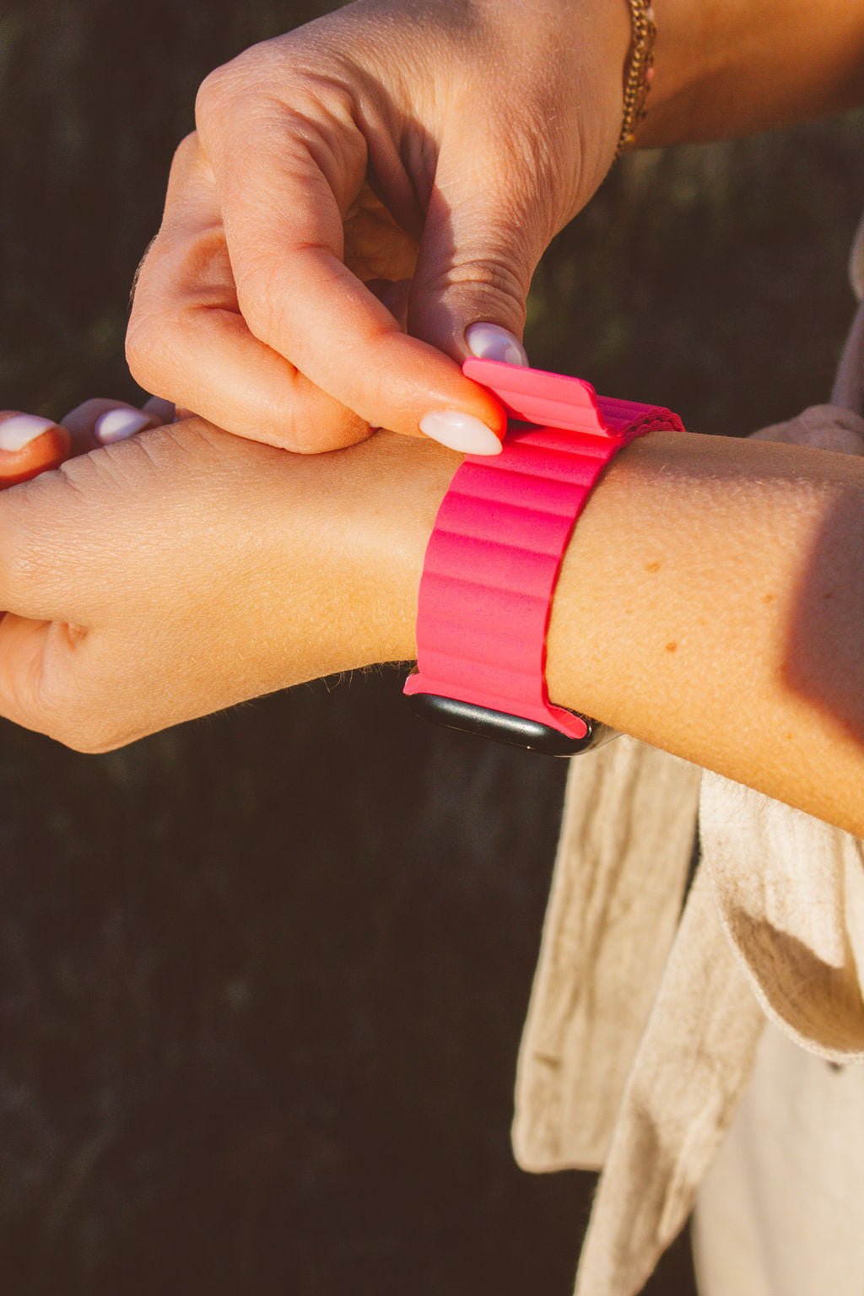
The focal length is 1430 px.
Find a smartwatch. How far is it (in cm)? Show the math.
Position in the image: (513, 558)
Opposite edges: (471, 732), (559, 375)
Span in the image = √((559 − 471)² + (732 − 375)²) = 368 px
Physical span ≈ 7.0 cm
Distance = focal length × physical span / span in the image = 1430 × 7.0 / 368 = 27.2 cm
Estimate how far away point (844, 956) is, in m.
0.30
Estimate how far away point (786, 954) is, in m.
0.31
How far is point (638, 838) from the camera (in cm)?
37.6
